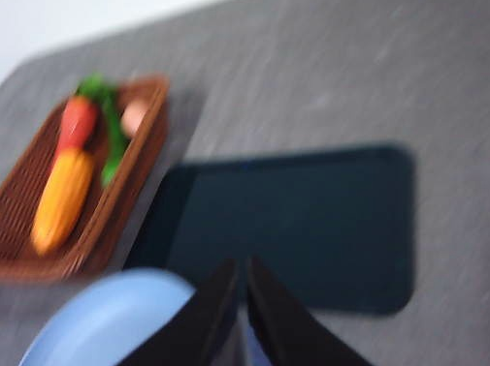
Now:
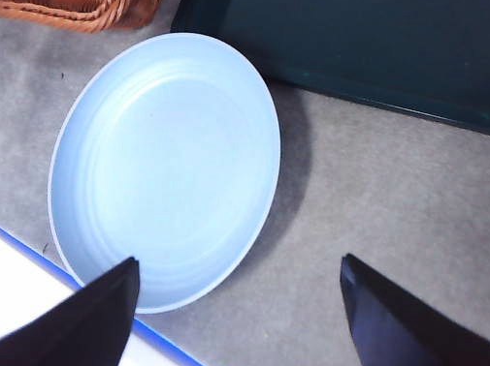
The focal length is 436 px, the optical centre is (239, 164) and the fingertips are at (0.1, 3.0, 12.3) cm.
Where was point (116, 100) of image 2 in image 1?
[70, 337]
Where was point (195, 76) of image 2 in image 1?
[143, 304]
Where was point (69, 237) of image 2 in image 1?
out of view
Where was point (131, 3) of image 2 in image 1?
[89, 256]
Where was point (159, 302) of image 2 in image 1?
out of view
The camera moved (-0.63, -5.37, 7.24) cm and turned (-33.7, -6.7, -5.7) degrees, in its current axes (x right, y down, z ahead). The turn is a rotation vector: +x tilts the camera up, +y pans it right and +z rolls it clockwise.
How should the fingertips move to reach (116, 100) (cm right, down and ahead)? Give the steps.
Same point in image 1: (70, 337)
Lens distortion: small
Without the rotation = (70, 337) rotated by (33.7, 6.7, 5.7) degrees = (130, 56)
Shift in y = 56 - 100 = -44 px
Pixels from centre = 56 - 164 = -108 px
Depth = (focal length × move down - pixels from centre × move ahead) / shift = (436 × (-5.37) - (-108) × 7.24) / (-44) = (-2341.32 - (-781.92)) / (-44) = -1559.4 / (-44) = 35.4 cm
Right of the camera = (x - centre x) × depth / focal length = (116 - 239) × 35.4 / 436 = -10.0 cm
Down from the camera = (y - centre y) × depth / focal length = (100 - 164) × 35.4 / 436 = -5.2 cm
From the fingertips = (right, down, depth) - fingertips = (-10.0, -5.2, 35.4) - (0.1, 3.0, 12.3) = (-10.1, -8.2, 23.1) cm
Would closing now pinch that exact spot? no
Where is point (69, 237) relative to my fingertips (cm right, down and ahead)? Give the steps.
Same point in image 1: out of view, so can't triangulate
Estimated depth ≈ 32.6 cm
Right of the camera = (x - centre x) × depth / focal length = (69 - 239) × 32.6 / 436 = -12.7 cm
Down from the camera = (y - centre y) × depth / focal length = (237 - 164) × 32.6 / 436 = 5.5 cm
From the fingertips = (right, down, depth) - fingertips = (-12.7, 5.5, 32.6) - (0.1, 3.0, 12.3) = (-12.8, 2.5, 20.3) cm
Would closing now pinch that exact spot? no
